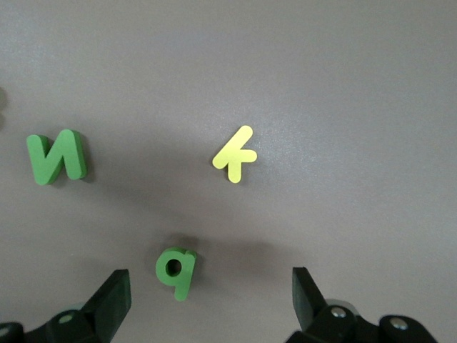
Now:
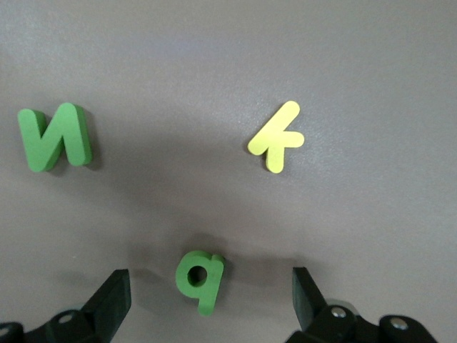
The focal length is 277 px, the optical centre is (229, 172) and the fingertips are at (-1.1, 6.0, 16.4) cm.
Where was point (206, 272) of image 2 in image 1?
[181, 264]
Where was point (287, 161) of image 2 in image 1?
[245, 173]
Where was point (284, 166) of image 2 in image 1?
[242, 177]
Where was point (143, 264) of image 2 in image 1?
[129, 258]
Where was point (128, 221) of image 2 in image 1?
[117, 224]
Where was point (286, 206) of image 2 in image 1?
[246, 209]
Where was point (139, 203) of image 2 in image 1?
[126, 209]
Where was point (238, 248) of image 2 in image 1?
[207, 243]
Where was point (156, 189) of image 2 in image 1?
[139, 197]
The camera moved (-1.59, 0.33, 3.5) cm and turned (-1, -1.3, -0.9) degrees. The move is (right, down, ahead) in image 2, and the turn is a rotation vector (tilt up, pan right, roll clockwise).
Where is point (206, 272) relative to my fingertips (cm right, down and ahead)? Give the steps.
In image 1: (181, 264)
Lens distortion: small
With the camera's turn undone = (181, 264) rotated by (1, 1.3, 0.9) degrees = (186, 258)
Parallax in x = 186 − 206 = -20 px
Pixels from centre = 186 − 229 = -43 px
Depth = (focal length × move right − pixels from centre × move ahead) ÷ parallax = (277 × (-1.59) − (-43) × 3.5) ÷ (-20) = (-440.43 − (-150.5)) ÷ (-20) = -289.93 ÷ (-20) = 14.5 cm
Right of the camera = (x − centre x) × depth ÷ focal length = (206 − 229) × 14.5 ÷ 277 = -1.2 cm
Down from the camera = (y − centre y) × depth ÷ focal length = (272 − 172) × 14.5 ÷ 277 = 5.2 cm
From the fingertips = (right, down, depth) − fingertips = (-1.2, 5.2, 14.5) − (-1.1, 6.0, 16.4) = (-0.1, -0.8, -1.9) cm
Between the fingers? yes
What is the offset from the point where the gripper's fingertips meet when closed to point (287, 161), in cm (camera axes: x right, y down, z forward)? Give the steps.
In image 1: (245, 173)
Lens distortion: small
With the camera's turn undone = (245, 173) rotated by (1, 1.3, 0.9) degrees = (251, 168)
Parallax in x = 251 − 287 = -36 px
Pixels from centre = 251 − 229 = 22 px
Depth = (focal length × move right − pixels from centre × move ahead) ÷ parallax = (277 × (-1.59) − 22 × 3.5) ÷ (-36) = (-440.43 − 77) ÷ (-36) = -517.43 ÷ (-36) = 14.4 cm
Right of the camera = (x − centre x) × depth ÷ focal length = (287 − 229) × 14.4 ÷ 277 = 3.0 cm
Down from the camera = (y − centre y) × depth ÷ focal length = (161 − 172) × 14.4 ÷ 277 = -0.6 cm
From the fingertips = (right, down, depth) − fingertips = (3.0, -0.6, 14.4) − (-1.1, 6.0, 16.4) = (4.1, -6.6, -2.0) cm
Between the fingers? no
